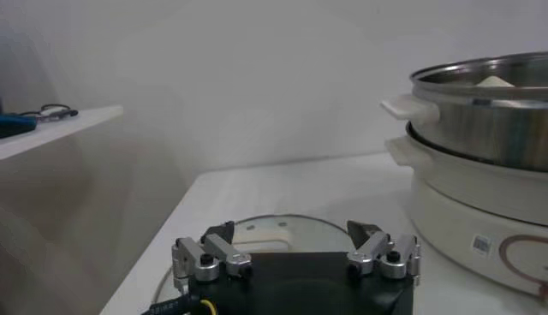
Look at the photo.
Q1. From the camera, how far is the surface at (43, 254)?
A1. 87.8 centimetres

Q2. From the camera, how far is the surface at (259, 162)?
A2. 73.8 centimetres

Q3. From the camera, how far is the surface at (502, 173)?
A3. 26.2 centimetres

